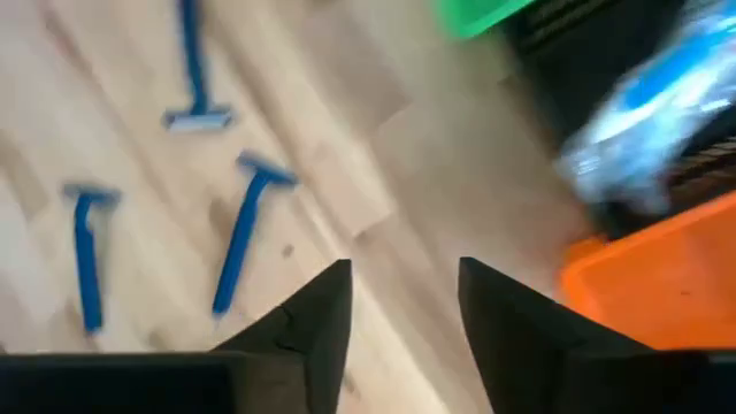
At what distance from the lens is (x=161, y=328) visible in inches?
11.10

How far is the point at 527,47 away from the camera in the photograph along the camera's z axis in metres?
0.201

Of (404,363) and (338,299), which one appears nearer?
(338,299)

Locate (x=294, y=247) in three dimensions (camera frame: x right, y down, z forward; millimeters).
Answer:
(-55, 27, 251)

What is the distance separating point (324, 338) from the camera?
6.9 centimetres

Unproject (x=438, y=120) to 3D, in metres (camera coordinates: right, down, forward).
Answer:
(0.037, -0.052, 0.222)

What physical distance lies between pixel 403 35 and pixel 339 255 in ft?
0.465

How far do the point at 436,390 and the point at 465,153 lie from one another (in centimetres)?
15.6

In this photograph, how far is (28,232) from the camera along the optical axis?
29.5cm

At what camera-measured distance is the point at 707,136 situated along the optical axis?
0.191m

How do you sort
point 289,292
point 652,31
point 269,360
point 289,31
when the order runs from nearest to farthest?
1. point 269,360
2. point 652,31
3. point 289,31
4. point 289,292

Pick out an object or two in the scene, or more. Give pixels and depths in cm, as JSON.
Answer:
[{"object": "razors", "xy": [248, 235], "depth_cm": 25.4}]

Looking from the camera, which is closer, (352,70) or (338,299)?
(338,299)

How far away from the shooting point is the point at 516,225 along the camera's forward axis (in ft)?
0.726

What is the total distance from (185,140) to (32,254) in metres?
0.173

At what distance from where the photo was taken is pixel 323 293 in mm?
80

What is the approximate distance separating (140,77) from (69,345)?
0.226 m

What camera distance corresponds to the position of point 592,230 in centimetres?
21.3
